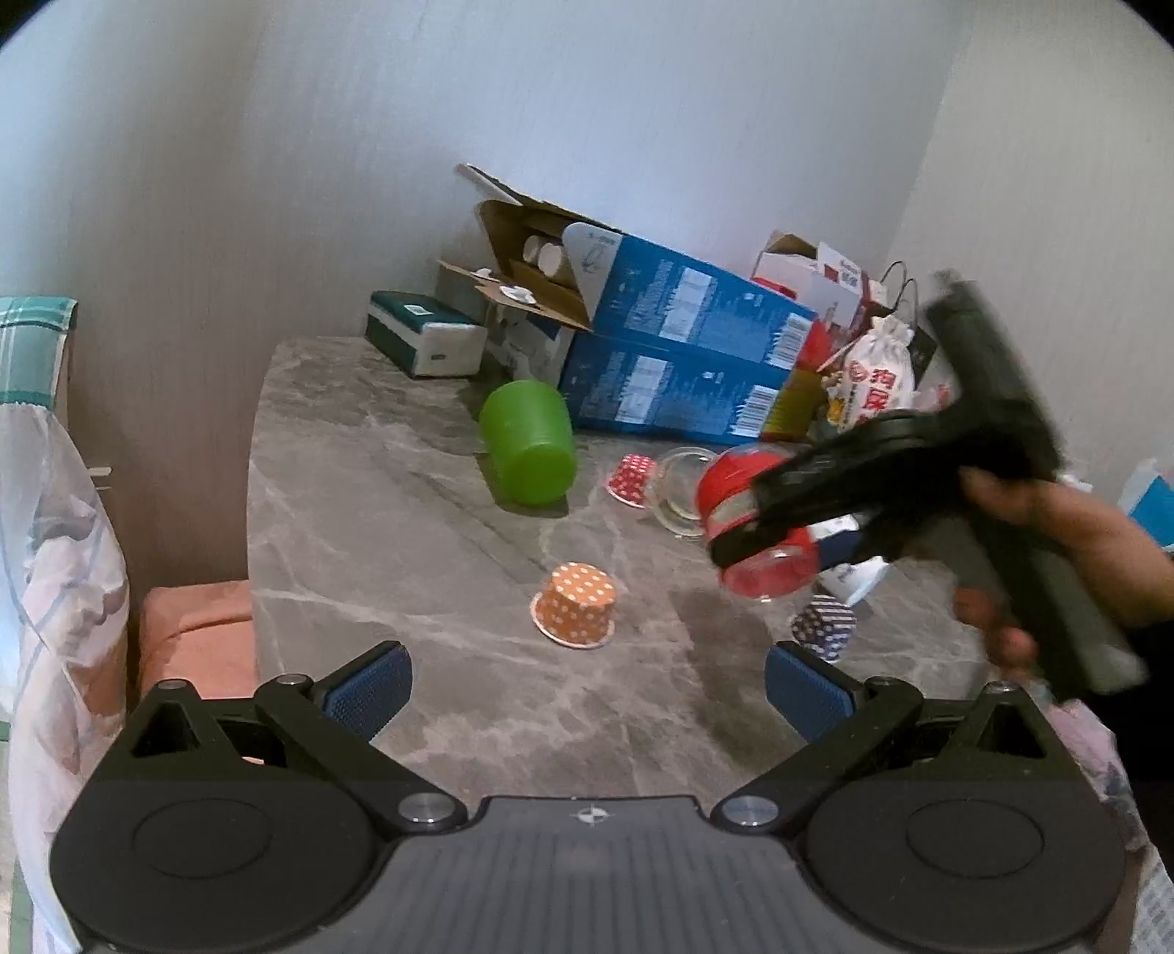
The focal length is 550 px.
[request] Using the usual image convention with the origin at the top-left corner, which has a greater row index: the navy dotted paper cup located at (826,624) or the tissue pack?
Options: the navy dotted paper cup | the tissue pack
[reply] the navy dotted paper cup
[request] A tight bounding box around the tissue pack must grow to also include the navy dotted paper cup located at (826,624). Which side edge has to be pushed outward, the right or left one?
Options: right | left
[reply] right
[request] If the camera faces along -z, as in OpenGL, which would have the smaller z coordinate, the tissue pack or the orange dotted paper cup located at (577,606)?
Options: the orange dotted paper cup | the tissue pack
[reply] the tissue pack
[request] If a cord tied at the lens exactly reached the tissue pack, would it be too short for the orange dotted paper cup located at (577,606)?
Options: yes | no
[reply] no
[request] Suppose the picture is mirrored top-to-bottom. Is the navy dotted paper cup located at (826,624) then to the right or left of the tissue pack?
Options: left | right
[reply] right
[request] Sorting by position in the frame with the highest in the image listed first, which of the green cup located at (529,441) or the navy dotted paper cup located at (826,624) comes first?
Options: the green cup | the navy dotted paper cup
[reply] the green cup
